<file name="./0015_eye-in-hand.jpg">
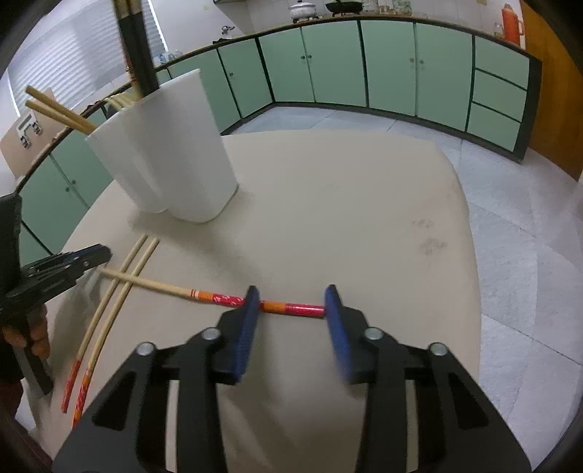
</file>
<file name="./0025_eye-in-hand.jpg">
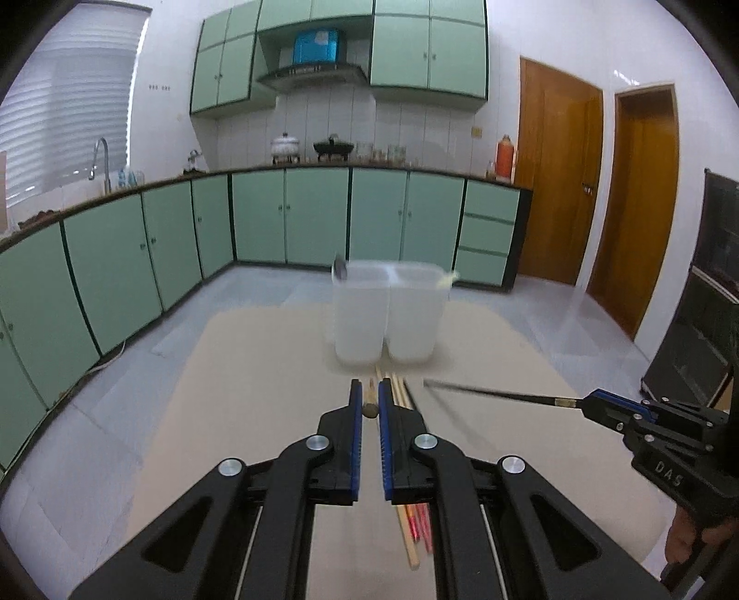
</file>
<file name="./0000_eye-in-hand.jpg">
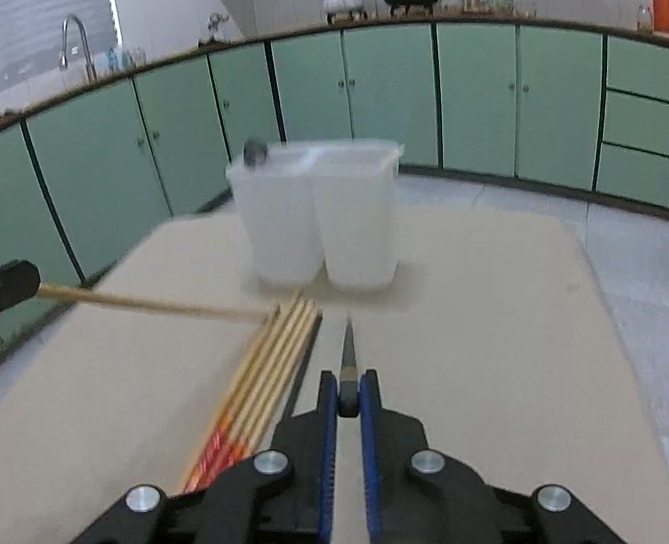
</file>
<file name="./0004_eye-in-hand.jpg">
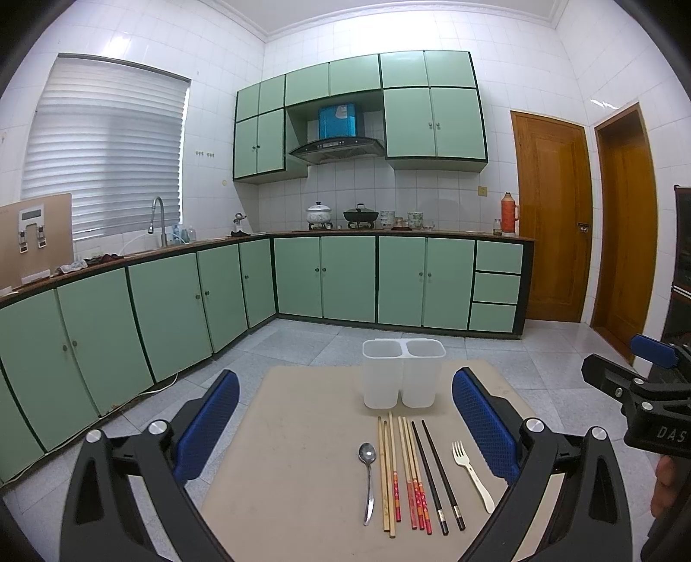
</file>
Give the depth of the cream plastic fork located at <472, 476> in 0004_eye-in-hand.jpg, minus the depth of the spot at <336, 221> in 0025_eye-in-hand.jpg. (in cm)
-152
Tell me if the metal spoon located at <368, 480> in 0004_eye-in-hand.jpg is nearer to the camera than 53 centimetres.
yes
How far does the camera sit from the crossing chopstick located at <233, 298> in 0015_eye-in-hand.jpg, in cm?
13
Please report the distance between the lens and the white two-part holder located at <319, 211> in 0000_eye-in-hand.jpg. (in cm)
35
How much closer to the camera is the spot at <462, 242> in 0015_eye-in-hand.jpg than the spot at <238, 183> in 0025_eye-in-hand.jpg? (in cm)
163
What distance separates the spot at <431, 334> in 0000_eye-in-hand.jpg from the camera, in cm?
32
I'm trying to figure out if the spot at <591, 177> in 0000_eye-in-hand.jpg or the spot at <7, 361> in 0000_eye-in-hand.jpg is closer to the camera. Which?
spot at <7, 361> in 0000_eye-in-hand.jpg
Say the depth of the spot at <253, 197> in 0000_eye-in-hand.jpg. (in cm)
35
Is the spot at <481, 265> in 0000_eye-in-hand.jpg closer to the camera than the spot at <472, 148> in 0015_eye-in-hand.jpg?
yes
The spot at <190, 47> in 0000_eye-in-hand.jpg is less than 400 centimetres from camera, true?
yes
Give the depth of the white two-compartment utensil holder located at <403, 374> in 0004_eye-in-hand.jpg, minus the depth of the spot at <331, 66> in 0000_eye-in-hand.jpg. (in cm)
-140
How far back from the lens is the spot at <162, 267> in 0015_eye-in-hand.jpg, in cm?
17
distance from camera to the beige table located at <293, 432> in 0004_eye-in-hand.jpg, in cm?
41
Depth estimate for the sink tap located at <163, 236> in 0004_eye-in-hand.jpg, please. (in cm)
156
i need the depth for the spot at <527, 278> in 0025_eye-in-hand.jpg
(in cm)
223
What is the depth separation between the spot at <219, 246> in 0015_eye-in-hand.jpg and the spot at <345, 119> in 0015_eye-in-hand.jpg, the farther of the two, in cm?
122
